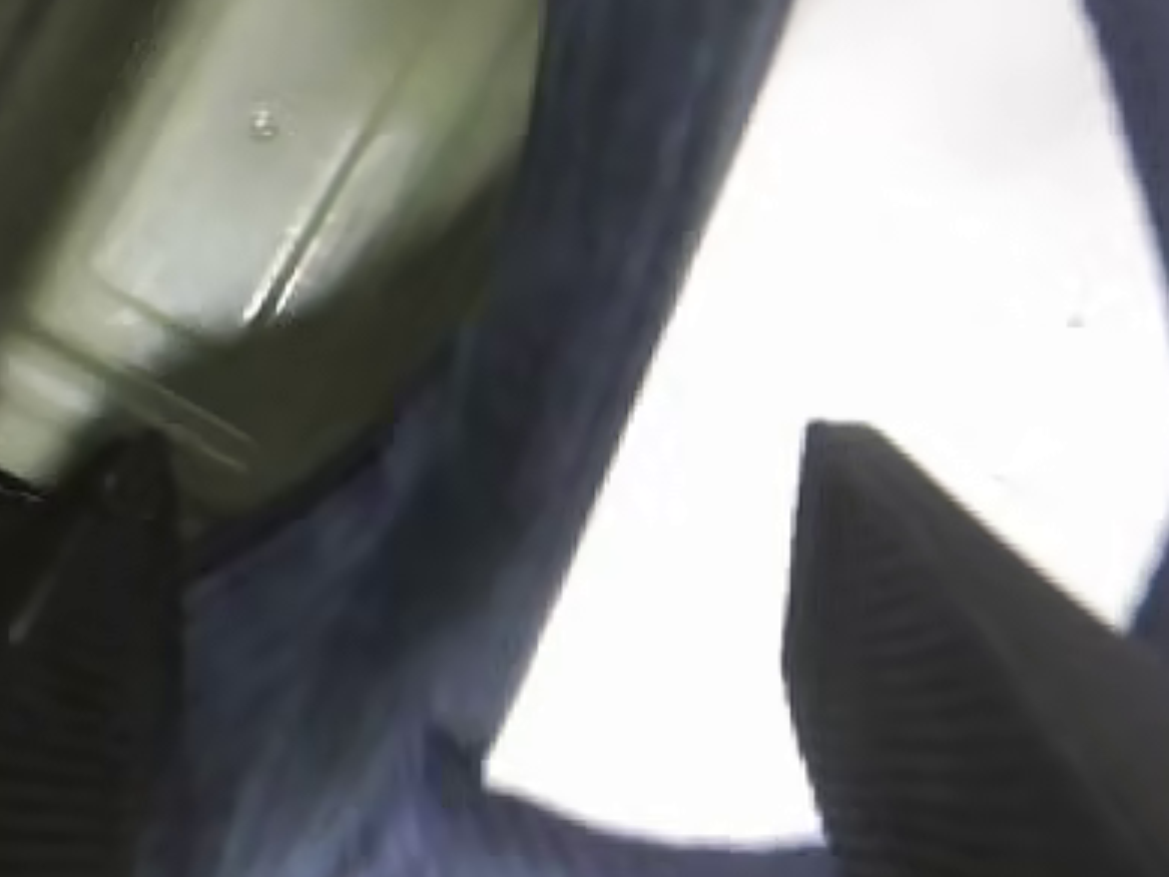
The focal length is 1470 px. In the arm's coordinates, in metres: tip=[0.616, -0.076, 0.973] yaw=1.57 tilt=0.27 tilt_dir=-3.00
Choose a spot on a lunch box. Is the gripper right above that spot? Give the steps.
Lunch box: pixel (223, 70)
Going straight down, the gripper lands at: (496, 265)
Gap right in the image ≈ -0.043 m
Gap up in the image ≈ 0.031 m
Image right, in the arm's axes = (cos(yaw), sin(yaw)) = (cos(1.57), sin(1.57)) = (0.001, 1.000)
Image up, in the arm's axes = (-sin(yaw), cos(yaw)) = (-1.000, 0.001)
Move = gap right · image right + gap up · image up = -0.043 · (0.001, 1.000) + 0.031 · (-1.000, 0.001) = (-0.031, -0.043) m
Goal = tip + move = (0.616, -0.076) + (-0.031, -0.043) = (0.585, -0.119) m
Distance to move = √((-0.031)² + (-0.043)²) = 0.053 m
Lined up (within 0.02 m)? 0.053 ≥ 0.02, so no
